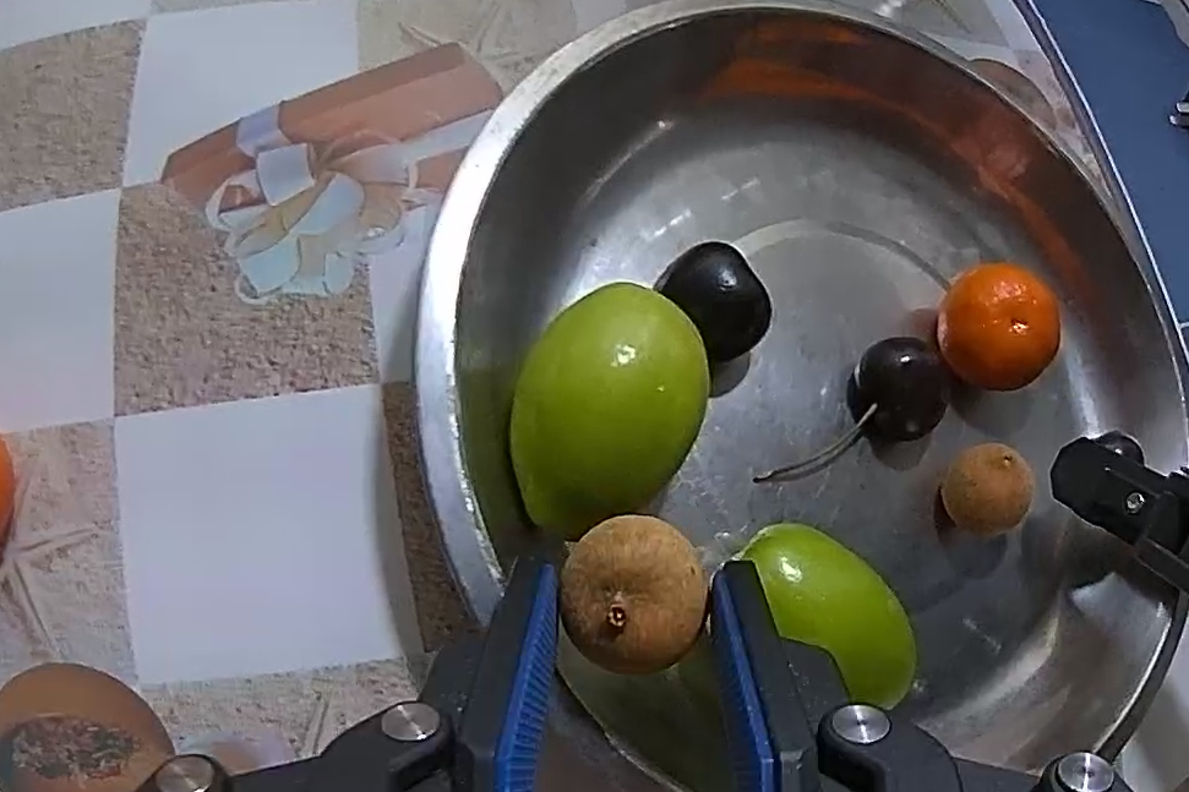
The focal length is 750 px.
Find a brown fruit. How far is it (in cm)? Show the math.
Position in the image: (636, 583)
Edge pixels: (633, 515), (633, 673)
Apparent span = 673 − 515 = 158 px
Physical span ≈ 2.5 cm
Depth = focal length × physical span ÷ apparent span = 750 × 2.5 ÷ 158 = 11.9 cm
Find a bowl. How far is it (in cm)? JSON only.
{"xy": [827, 141], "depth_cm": 21.9}
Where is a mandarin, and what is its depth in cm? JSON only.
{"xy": [996, 318], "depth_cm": 18.5}
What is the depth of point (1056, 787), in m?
0.06
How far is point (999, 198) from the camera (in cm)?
22.5
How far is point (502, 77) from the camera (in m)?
0.20
